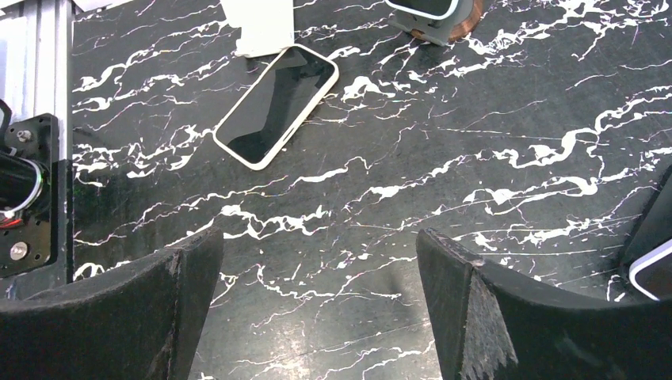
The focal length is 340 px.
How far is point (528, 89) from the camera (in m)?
0.35
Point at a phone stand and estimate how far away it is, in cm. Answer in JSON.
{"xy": [440, 32], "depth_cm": 36.8}
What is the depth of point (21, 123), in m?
0.44
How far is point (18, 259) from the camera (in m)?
0.37
